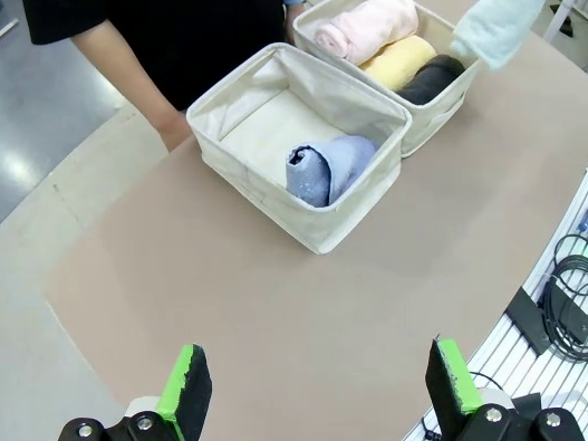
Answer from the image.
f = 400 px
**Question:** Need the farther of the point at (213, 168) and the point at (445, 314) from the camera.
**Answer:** The point at (213, 168).

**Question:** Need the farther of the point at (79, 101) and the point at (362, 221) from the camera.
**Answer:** The point at (79, 101).

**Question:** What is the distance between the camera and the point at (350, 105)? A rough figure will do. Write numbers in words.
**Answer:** Sixty-two centimetres.

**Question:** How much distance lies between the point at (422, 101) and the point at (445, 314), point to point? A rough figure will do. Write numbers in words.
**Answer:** Thirty-four centimetres.

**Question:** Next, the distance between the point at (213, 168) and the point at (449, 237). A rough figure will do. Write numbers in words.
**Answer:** Forty centimetres.

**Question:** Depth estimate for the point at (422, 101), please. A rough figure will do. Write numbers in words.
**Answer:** Sixty-one centimetres.

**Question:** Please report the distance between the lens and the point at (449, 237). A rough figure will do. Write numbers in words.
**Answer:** Sixty-two centimetres.

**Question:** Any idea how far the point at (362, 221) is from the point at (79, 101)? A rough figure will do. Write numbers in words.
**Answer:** One hundred ninety-two centimetres.

